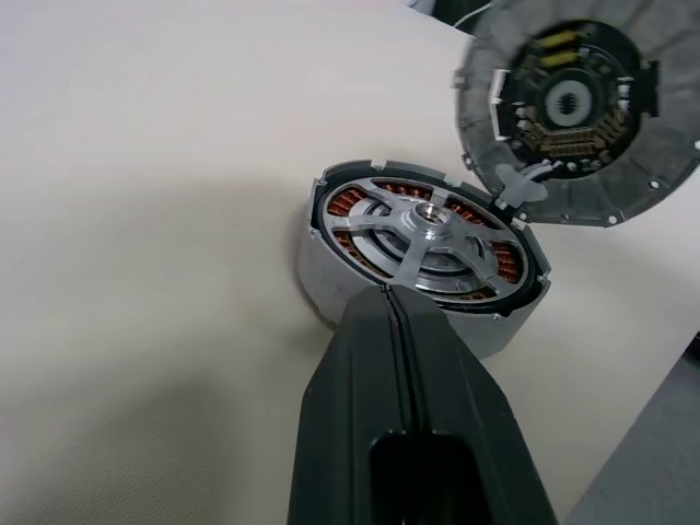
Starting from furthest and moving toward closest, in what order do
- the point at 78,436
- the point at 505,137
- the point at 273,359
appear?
the point at 505,137, the point at 273,359, the point at 78,436

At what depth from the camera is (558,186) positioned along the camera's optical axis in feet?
0.52

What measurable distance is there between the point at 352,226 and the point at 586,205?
0.08 m

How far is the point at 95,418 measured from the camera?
10.1cm

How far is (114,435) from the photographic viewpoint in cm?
9.9

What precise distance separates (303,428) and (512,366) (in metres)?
0.11

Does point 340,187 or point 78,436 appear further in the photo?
point 340,187

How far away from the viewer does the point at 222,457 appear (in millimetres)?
102

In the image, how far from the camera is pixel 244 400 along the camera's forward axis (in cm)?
11.3

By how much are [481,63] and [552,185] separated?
0.173 feet

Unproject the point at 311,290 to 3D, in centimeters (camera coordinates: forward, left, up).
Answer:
(14.8, 1.3, -0.9)

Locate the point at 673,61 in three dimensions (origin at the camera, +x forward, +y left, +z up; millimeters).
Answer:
(123, -95, 60)

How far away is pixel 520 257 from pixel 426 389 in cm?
11.3

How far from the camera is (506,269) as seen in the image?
15.3 cm

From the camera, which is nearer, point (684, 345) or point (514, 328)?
point (514, 328)

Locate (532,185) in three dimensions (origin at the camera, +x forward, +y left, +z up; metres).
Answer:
(0.164, -0.070, 0.031)

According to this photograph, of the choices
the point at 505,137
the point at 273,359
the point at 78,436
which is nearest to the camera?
the point at 78,436

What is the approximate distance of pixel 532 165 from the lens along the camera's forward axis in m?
0.16

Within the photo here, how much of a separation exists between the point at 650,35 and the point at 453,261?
3.51 inches

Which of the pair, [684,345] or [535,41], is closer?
[535,41]

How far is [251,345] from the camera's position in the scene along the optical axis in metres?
0.13

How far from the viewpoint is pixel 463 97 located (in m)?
0.17

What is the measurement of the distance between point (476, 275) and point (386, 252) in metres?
0.03
